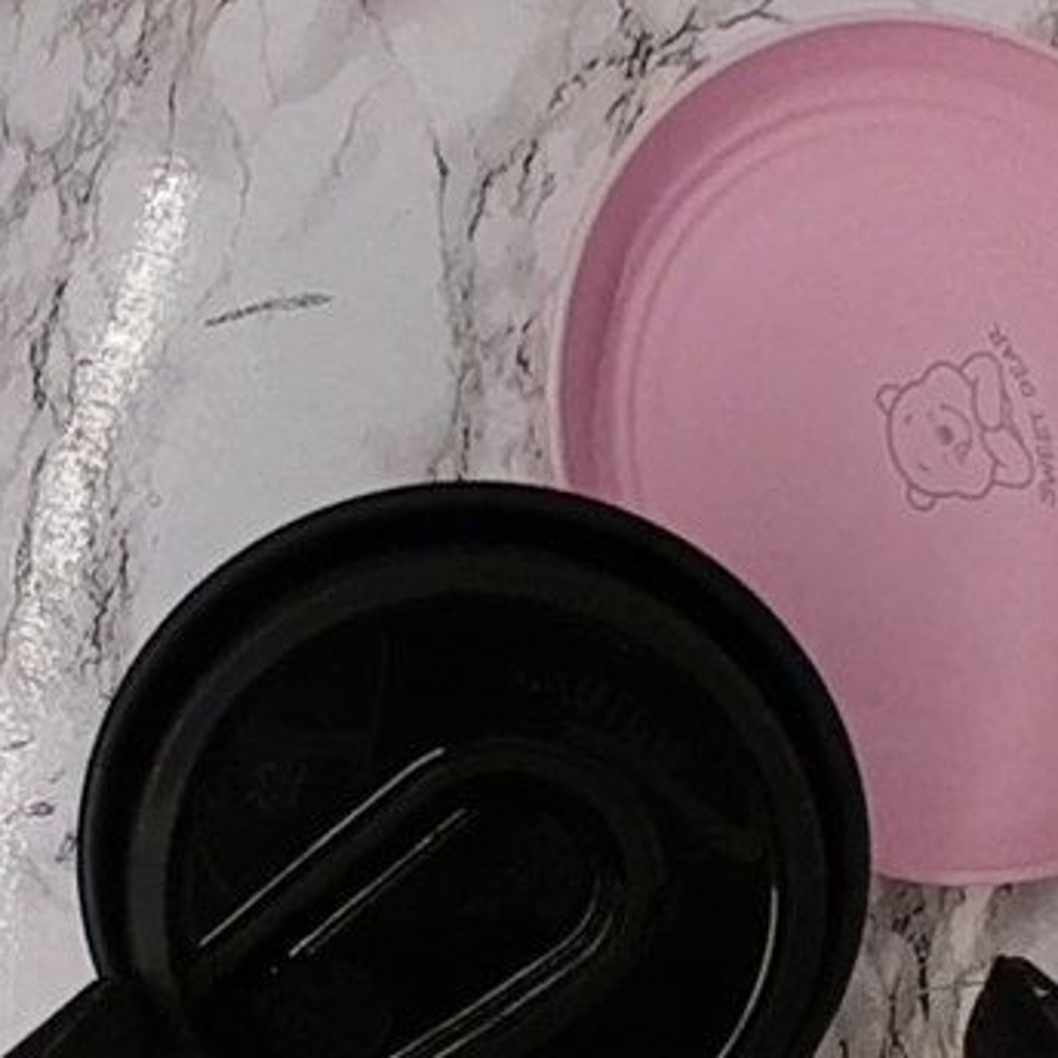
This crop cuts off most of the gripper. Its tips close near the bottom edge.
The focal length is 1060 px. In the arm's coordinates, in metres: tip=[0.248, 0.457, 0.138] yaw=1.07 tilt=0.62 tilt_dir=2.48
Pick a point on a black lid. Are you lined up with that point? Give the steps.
Black lid: pixel (472, 831)
Spot straight below the gripper: (554, 1019)
Gap right in the picture ~ -0.008 m
Gap up in the picture ~ 0.021 m
Picture right, in the arm's axes = (cos(yaw), sin(yaw)) = (cos(1.07), sin(1.07)) = (0.480, 0.877)
Picture up, in the arm's axes = (-sin(yaw), cos(yaw)) = (-0.877, 0.480)
Move = gap right * picture right + gap up * picture up = -0.008 * (0.480, 0.877) + 0.021 * (-0.877, 0.480) = (-0.022, 0.003) m
Goal = tip + move = (0.248, 0.457) + (-0.022, 0.003) = (0.226, 0.460) m
Length of the move = sqrt((-0.022)**2 + 0.003**2) = 0.022 m
Lined up (within 0.02 m)? 0.022 >= 0.02, so no
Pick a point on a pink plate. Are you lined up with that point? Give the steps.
Pink plate: pixel (930, 339)
Spot straight below the gripper: (554, 1019)
Gap right in the picture ~ 0.103 m
Gap up in the picture ~ 0.113 m
Picture right, in the arm's axes = (cos(yaw), sin(yaw)) = (cos(1.07), sin(1.07)) = (0.480, 0.877)
Picture up, in the arm's axes = (-sin(yaw), cos(yaw)) = (-0.877, 0.480)
Move = gap right * picture right + gap up * picture up = 0.103 * (0.480, 0.877) + 0.113 * (-0.877, 0.480) = (-0.050, 0.145) m
Goal = tip + move = (0.248, 0.457) + (-0.050, 0.145) = (0.198, 0.602) m
Length of the move = sqrt((-0.050)**2 + 0.145**2) = 0.153 m
Lined up (within 0.02 m)? 0.153 >= 0.02, so no
